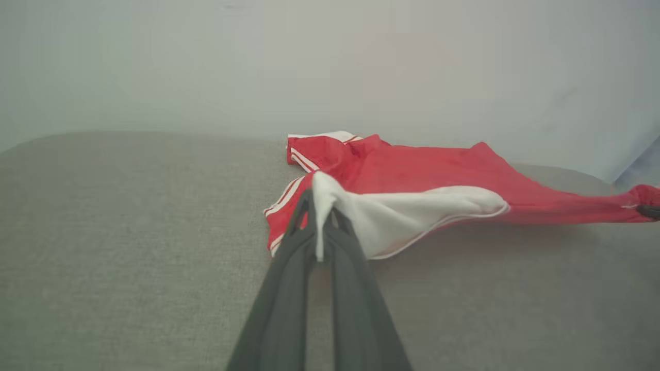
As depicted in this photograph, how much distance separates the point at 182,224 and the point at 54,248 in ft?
0.332

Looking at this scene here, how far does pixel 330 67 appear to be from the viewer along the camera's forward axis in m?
0.521

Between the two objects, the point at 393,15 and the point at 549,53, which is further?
the point at 549,53

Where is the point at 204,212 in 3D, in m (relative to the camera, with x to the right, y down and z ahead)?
(-0.128, 0.035, 0.255)

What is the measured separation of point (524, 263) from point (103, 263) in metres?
0.401

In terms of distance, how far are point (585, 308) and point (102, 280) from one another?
433 mm

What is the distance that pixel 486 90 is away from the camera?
1.974 ft

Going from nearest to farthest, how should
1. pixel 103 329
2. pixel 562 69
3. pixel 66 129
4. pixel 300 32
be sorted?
pixel 103 329 → pixel 300 32 → pixel 66 129 → pixel 562 69

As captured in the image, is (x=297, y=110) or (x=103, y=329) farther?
(x=297, y=110)

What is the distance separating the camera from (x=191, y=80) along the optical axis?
0.501 m

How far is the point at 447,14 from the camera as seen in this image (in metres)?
0.489

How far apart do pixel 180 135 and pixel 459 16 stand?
56.1 centimetres

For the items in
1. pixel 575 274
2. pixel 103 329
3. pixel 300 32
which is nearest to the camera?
pixel 103 329

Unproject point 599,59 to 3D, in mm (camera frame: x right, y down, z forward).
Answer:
(661, -292, 585)

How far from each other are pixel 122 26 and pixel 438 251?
620 millimetres

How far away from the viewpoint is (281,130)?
0.591 meters

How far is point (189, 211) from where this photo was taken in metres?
0.254

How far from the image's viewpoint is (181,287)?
0.192 metres

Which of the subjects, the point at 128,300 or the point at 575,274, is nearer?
the point at 128,300

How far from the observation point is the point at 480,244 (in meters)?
0.280

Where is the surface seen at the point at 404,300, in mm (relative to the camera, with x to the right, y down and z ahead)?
(63, 105, 214)

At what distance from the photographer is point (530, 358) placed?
0.194 metres

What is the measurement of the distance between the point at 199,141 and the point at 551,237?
1.607 feet
